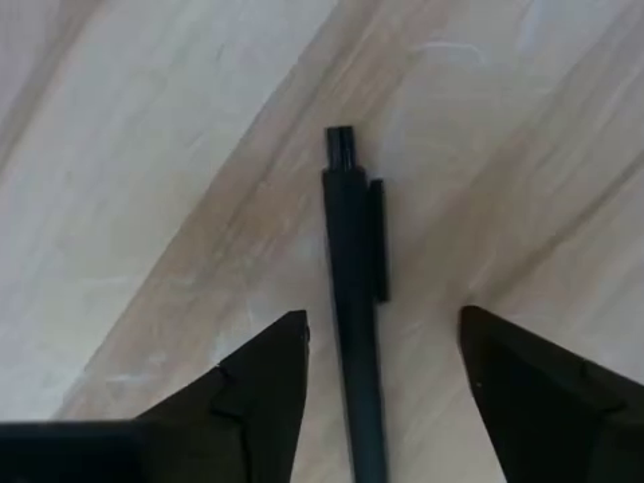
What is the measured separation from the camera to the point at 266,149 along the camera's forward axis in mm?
108

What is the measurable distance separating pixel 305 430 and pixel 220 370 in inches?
2.80

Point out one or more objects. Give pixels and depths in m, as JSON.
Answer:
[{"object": "pen", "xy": [352, 269], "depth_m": 0.111}]

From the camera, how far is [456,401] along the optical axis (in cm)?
12.2

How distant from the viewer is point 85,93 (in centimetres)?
11.0

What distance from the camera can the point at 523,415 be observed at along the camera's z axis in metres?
0.074

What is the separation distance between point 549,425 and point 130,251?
108 mm

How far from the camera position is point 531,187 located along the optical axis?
0.333 ft

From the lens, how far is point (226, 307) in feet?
0.404

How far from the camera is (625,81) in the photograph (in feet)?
0.301

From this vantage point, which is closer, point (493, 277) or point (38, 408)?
point (493, 277)

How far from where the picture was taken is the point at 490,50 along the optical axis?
0.094 m

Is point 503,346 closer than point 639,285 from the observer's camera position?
Yes

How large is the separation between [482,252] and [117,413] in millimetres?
122

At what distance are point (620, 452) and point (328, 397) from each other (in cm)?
8.7

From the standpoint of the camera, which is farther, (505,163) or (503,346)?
(505,163)

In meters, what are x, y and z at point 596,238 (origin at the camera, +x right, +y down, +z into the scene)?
(0.067, -0.001, 0.103)

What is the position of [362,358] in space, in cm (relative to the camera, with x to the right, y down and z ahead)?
(1.1, 3.2, 11.8)
